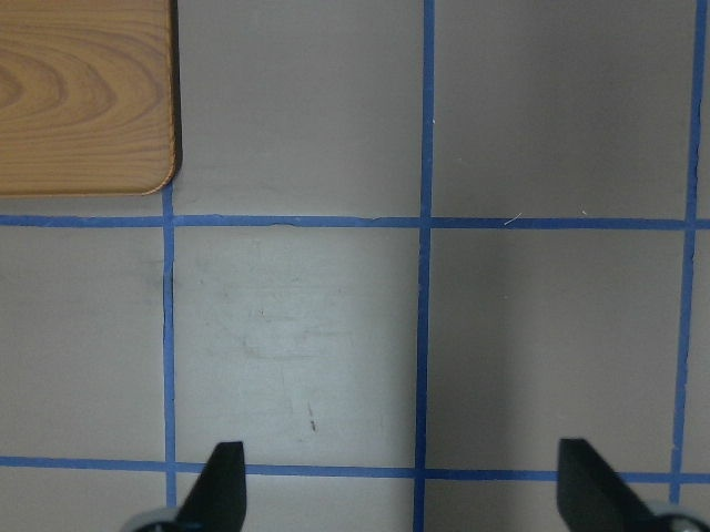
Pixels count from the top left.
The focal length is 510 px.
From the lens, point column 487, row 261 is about 476mm away.
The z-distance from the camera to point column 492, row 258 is 475mm.
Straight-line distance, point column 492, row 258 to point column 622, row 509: 375mm.
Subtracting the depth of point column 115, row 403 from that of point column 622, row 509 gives -385mm.
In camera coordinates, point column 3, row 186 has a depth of 484mm.
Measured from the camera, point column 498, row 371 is 482mm away.
